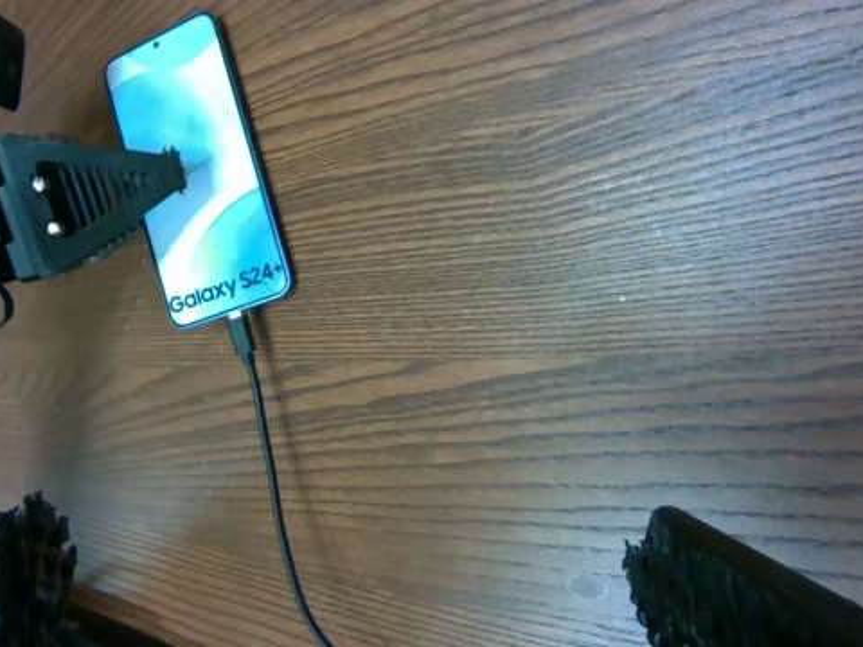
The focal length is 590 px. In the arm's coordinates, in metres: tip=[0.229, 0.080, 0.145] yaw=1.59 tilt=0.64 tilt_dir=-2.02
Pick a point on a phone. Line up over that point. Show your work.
Phone: at (173, 81)
Where the gripper would land: (592, 361)
Error right in the image ≈ -0.223 m
Error up in the image ≈ 0.130 m
Image right, in the arm's axes = (cos(yaw), sin(yaw)) = (cos(1.59), sin(1.59)) = (-0.019, 1.000)
Image up, in the arm's axes = (-sin(yaw), cos(yaw)) = (-1.000, -0.019)
Move = error right * image right + error up * image up = -0.223 * (-0.019, 1.000) + 0.130 * (-1.000, -0.019) = (-0.126, -0.225) m
Goal = tip + move = (0.229, 0.080) + (-0.126, -0.225) = (0.103, -0.145) m
Length of the move = sqrt((-0.126)^2 + (-0.225)^2) = 0.258 m
Lined up before moving (within 0.02 m)? 0.258 >= 0.02, so no
